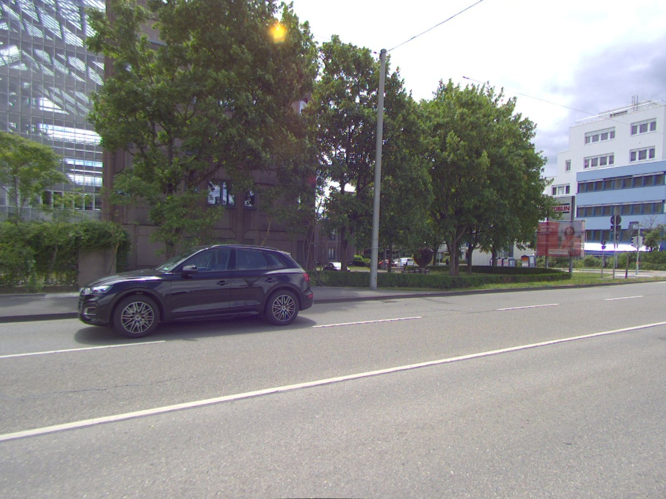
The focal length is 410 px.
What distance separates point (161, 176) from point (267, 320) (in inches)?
367

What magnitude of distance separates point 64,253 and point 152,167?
4188 millimetres

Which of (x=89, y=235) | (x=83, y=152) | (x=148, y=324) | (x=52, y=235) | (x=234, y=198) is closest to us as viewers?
(x=148, y=324)

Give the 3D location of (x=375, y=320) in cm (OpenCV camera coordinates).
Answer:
(91, 149, 892)

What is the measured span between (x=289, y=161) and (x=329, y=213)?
15.7ft

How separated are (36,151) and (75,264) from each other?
14.4ft

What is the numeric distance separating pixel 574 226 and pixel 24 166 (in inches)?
1502

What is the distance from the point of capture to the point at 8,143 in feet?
36.7

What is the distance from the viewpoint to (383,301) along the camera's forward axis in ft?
40.9

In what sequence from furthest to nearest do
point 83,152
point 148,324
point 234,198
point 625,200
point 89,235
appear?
1. point 625,200
2. point 83,152
3. point 234,198
4. point 89,235
5. point 148,324

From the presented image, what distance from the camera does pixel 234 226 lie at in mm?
26411

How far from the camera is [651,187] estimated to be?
186 ft

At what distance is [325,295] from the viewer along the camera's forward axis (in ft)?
30.2

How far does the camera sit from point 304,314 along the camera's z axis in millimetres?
8759

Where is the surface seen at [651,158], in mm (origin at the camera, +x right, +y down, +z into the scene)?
(43093, -11809, 56781)

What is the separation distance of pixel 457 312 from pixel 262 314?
4.81m

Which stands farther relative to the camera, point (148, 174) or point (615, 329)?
point (148, 174)

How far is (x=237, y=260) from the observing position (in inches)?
381

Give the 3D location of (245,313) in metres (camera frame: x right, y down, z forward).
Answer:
(-1.79, 1.25, 8.30)

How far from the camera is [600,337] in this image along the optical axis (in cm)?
748

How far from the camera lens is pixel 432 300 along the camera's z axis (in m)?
12.8

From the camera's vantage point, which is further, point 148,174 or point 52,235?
point 148,174

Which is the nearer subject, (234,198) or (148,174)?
(148,174)
